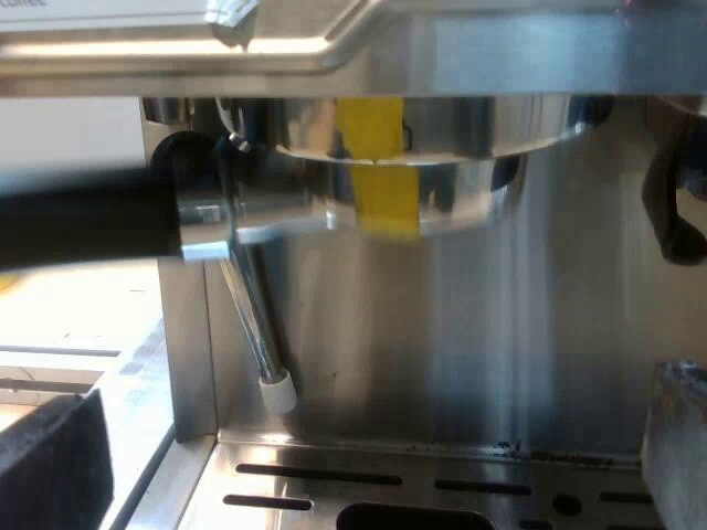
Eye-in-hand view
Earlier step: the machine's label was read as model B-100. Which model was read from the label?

The model read was B-100.

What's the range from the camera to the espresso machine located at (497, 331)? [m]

0.252 m.

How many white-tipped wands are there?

There is one white-tipped wand.

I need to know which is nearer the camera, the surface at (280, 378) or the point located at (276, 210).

The point located at (276, 210).

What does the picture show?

It shows a black-handled portafilter at the group head of a shiny metal espresso machine.

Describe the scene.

This is a close view of the front of a stainless steel espresso machine. A portafilter with a black handle is at the group head, with yellow markings on both, and a steam wand with a white tip hangs behind it. A slotted metal drip tray is below, and dark gripper fingers show at the lower edges.

